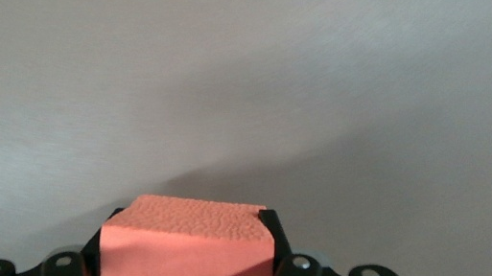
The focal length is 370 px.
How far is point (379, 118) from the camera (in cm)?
22.1
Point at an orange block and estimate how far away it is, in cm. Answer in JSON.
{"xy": [183, 261], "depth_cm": 11.8}
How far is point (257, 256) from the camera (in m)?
0.118
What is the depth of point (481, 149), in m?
0.227
